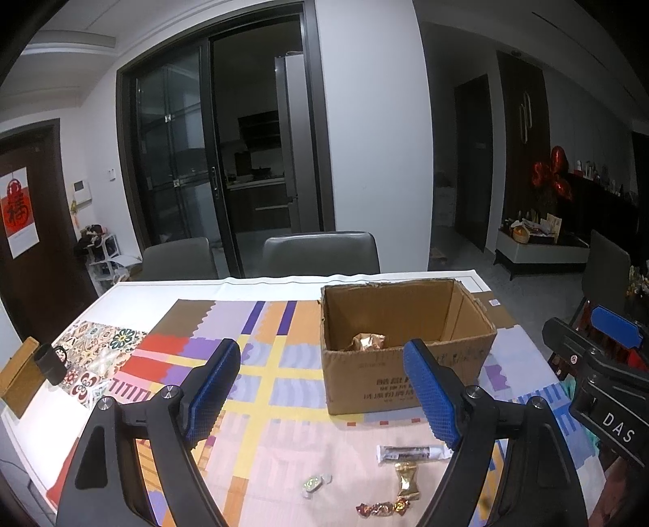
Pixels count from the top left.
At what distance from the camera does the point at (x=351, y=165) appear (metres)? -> 1.27
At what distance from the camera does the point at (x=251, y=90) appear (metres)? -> 2.67
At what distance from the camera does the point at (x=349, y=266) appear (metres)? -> 0.77
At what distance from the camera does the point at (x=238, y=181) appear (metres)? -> 3.40
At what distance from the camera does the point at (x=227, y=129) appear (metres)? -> 2.98
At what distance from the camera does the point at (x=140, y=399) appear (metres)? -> 0.35
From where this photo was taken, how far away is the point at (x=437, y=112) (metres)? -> 2.70
